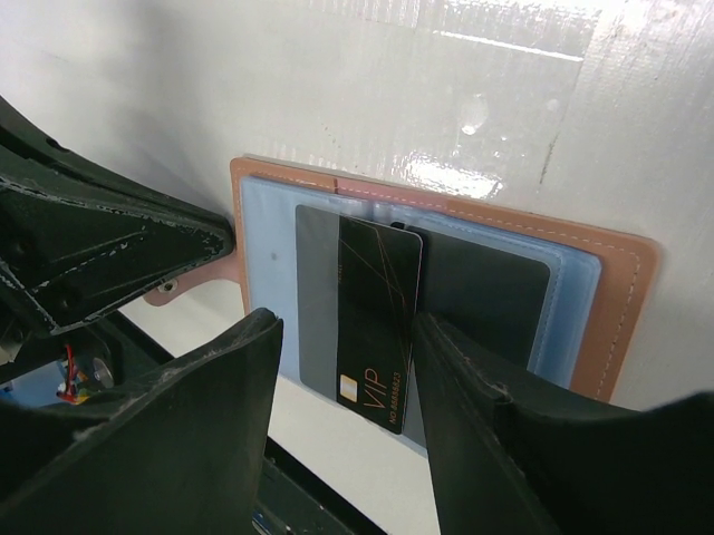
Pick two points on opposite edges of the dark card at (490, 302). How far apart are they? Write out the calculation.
Physical size ≈ 3.9 cm
Endpoints: (419, 283), (539, 315)
Size in pixels = √((539 − 419)² + (315 − 283)²) = 124 px
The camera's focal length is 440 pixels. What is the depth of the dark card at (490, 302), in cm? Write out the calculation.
Distance = focal length × physical size / size in pixels = 440 × 3.9 / 124 = 13.8 cm
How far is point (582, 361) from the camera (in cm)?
12.9
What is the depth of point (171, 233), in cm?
18.9
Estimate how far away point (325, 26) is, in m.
0.15
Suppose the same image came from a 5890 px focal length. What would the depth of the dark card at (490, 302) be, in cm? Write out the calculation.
Distance = focal length × physical size / size in pixels = 5890 × 3.9 / 124 = 185.2 cm
